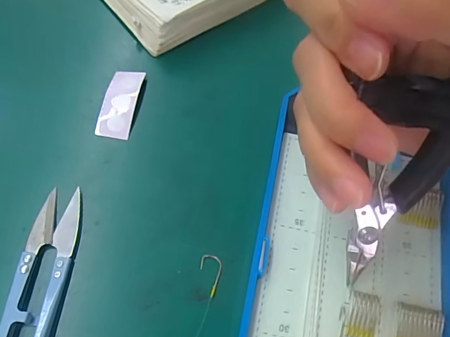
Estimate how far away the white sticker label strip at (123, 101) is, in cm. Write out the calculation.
Edges: (128, 71), (109, 137)
True size ≈ 3.9 cm
Size in the image = √((128 - 109)² + (137 - 71)²) = 69 px
Focal length ≈ 400 px
Distance = focal length · true size / size in the image = 400 · 3.9 / 69 = 22.6 cm
